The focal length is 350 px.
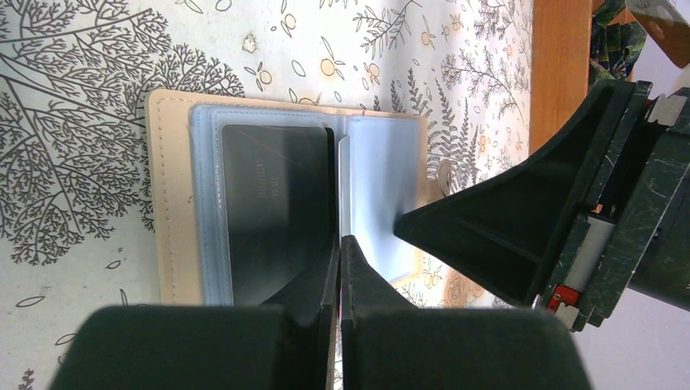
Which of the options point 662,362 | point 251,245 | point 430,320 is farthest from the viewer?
point 662,362

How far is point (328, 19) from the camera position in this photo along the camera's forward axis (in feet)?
0.54

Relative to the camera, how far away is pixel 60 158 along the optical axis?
0.10 metres

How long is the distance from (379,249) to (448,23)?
0.16 meters

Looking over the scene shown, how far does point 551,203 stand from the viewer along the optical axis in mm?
150

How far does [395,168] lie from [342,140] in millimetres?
47

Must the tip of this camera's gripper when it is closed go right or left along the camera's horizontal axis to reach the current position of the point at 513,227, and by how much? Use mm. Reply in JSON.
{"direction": "right", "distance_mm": 79}

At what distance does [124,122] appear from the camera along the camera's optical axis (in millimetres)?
111

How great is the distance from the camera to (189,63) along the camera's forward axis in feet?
0.40

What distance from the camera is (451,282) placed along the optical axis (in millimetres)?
273

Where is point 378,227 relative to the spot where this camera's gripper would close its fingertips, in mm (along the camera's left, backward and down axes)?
(-20, -45, -3)

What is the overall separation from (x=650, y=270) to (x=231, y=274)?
0.16 metres

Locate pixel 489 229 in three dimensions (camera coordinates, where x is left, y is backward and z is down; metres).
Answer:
(-0.068, -0.167, 0.015)

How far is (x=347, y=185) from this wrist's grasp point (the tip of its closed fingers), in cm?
3.5

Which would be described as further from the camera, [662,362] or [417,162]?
[662,362]

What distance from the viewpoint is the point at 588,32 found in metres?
0.31

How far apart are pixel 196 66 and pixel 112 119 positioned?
34mm

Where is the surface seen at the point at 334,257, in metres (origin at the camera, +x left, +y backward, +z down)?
(0.004, -0.115, 0.019)

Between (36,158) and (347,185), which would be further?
(347,185)

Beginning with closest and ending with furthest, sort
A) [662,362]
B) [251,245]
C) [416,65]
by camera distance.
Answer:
1. [251,245]
2. [416,65]
3. [662,362]

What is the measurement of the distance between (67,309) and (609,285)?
182mm

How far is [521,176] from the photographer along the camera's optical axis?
0.16 m

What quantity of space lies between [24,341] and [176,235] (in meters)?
0.05

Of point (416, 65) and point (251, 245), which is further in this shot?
point (416, 65)

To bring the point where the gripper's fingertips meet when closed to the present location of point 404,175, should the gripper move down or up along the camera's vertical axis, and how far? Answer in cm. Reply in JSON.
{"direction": "up", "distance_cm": 3.3}

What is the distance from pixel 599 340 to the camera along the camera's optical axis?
0.54 metres

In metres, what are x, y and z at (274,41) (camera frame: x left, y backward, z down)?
(0.030, -0.146, -0.066)
